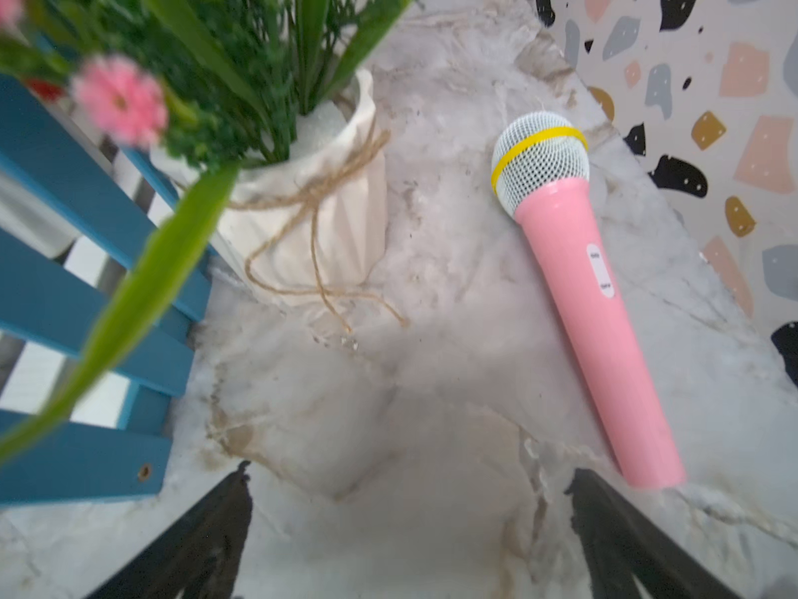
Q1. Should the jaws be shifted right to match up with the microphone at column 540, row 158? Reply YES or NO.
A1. YES.

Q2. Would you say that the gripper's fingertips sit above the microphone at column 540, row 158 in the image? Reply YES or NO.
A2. NO.

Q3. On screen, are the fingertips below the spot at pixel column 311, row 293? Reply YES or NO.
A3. YES.

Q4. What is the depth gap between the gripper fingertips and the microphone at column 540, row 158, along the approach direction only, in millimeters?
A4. Around 115 millimeters.

